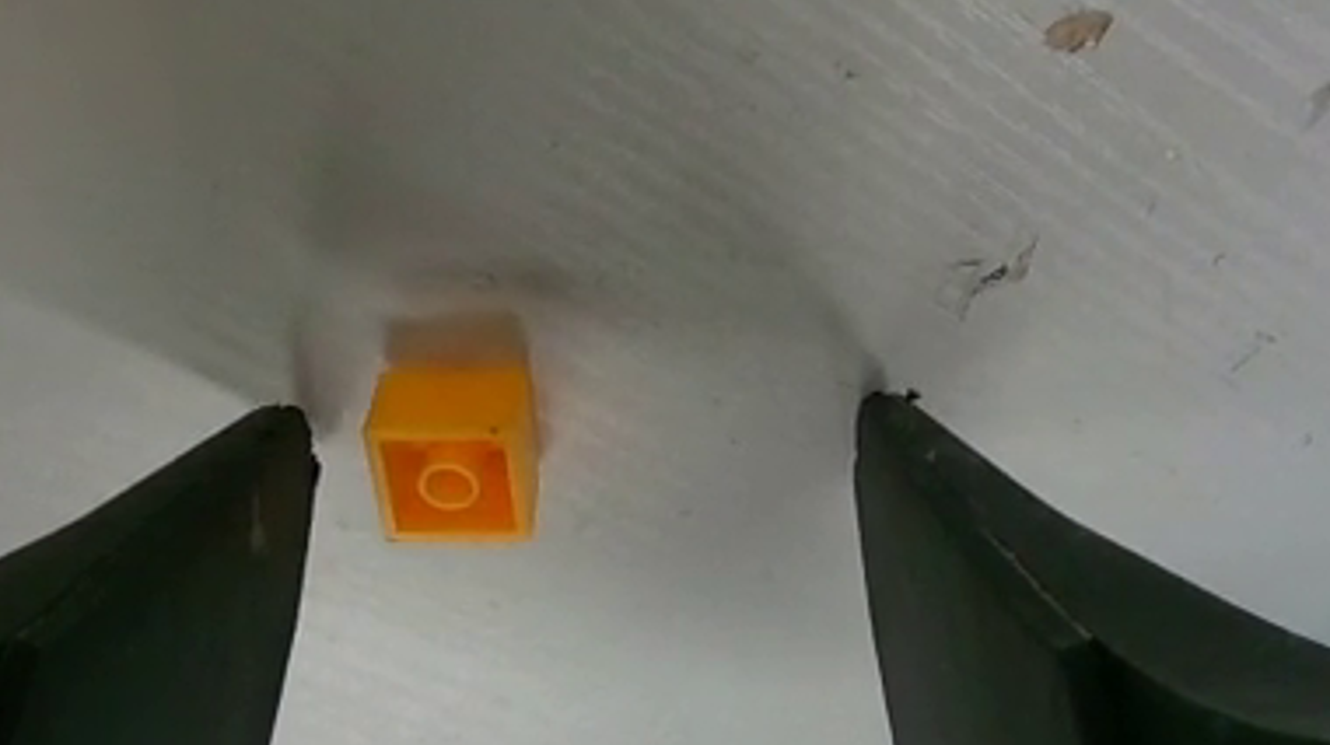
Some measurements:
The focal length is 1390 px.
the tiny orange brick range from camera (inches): 6
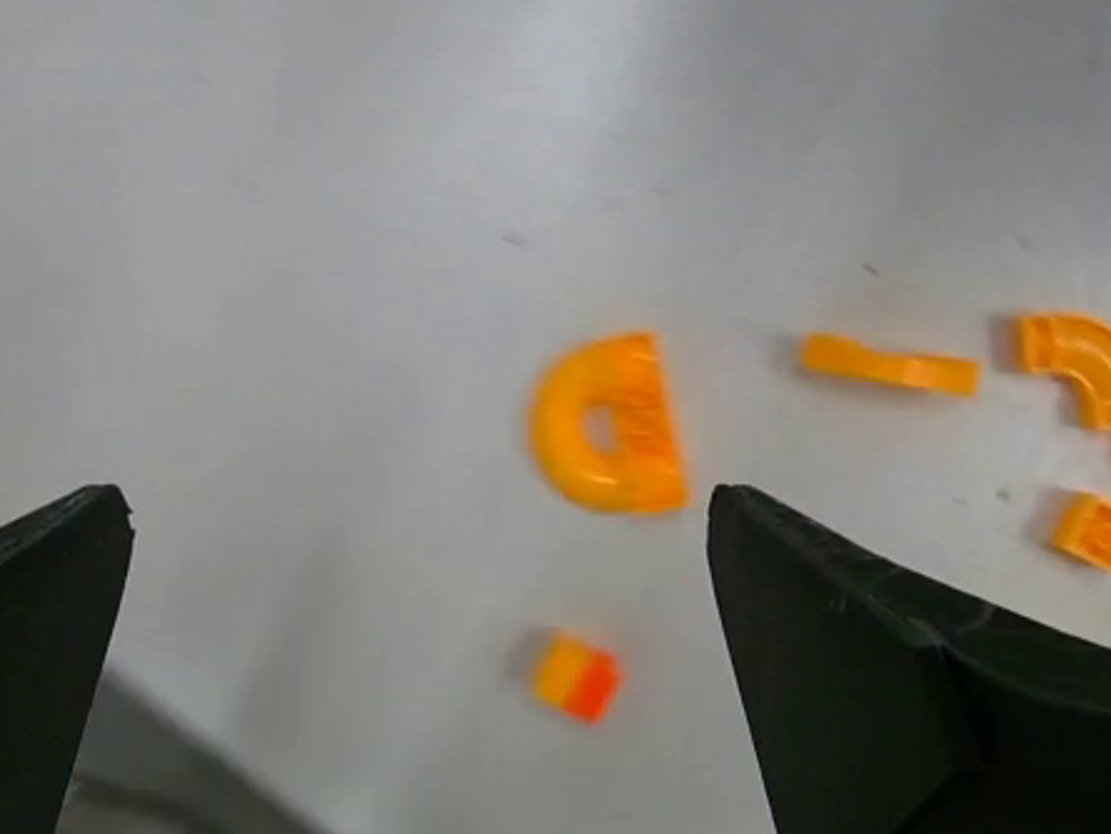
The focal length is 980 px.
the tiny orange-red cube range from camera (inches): 10
